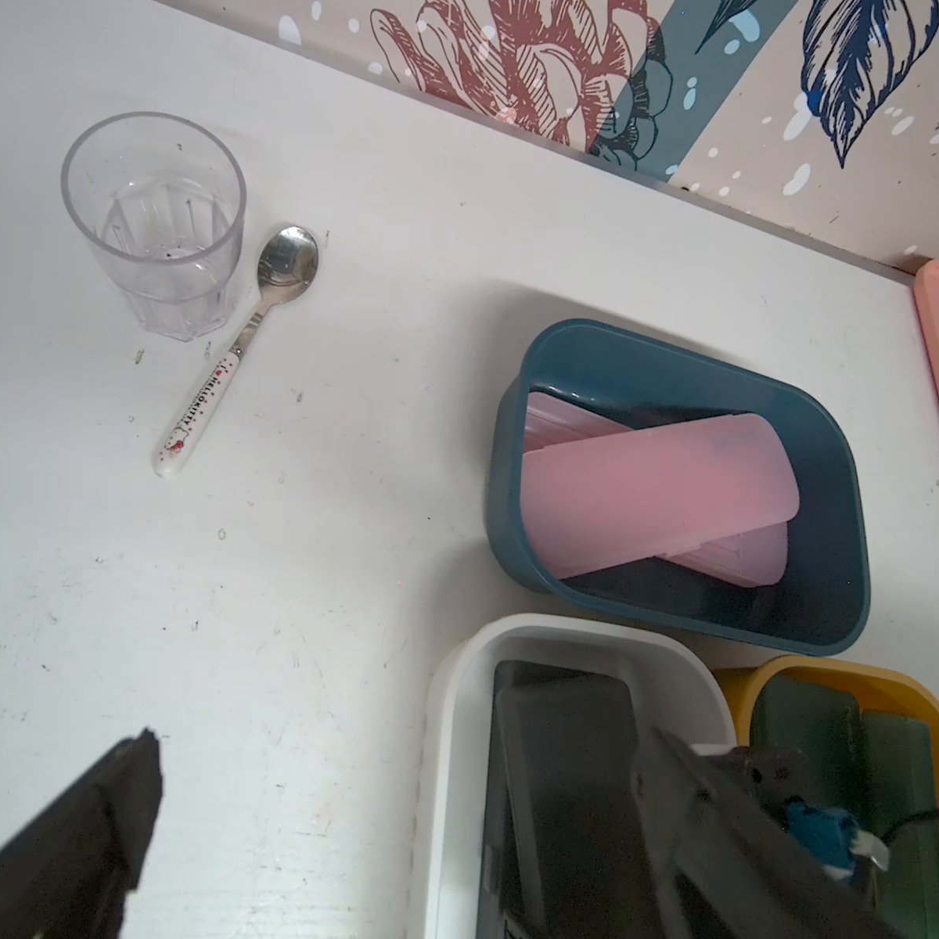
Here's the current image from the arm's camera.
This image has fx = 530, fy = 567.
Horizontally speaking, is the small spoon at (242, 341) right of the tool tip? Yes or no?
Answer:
no
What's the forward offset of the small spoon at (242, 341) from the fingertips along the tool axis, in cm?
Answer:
Estimated 26.9 cm.
